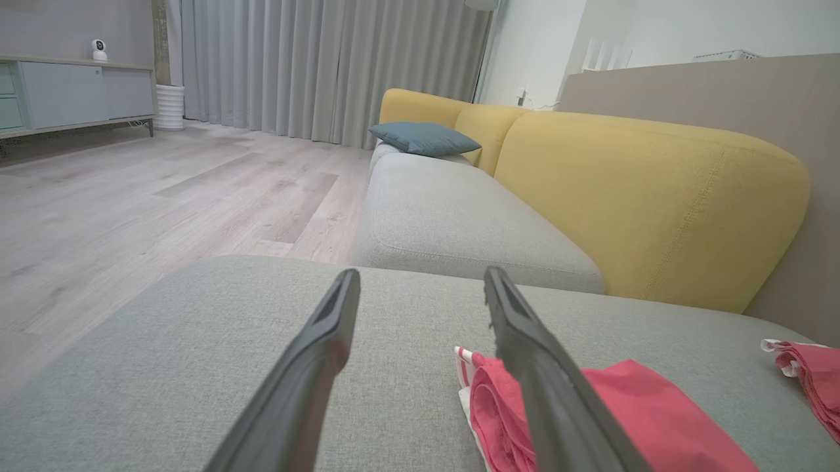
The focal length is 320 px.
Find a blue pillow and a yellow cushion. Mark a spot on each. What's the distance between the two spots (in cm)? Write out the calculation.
Blue pillow: at (430, 139), depth ≈ 168.3 cm
Yellow cushion: at (674, 198), depth ≈ 63.2 cm
Difference in the image plane ≈ 66.2 cm
Depth difference = 168.3 − 63.2 = 105.1 cm
Straight-line distance = √(difference in the image plane² + depth difference²) = √(66.2² + 105.1²) = 124.2 cm
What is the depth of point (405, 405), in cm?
25.8
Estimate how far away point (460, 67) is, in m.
3.44
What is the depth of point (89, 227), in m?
1.10
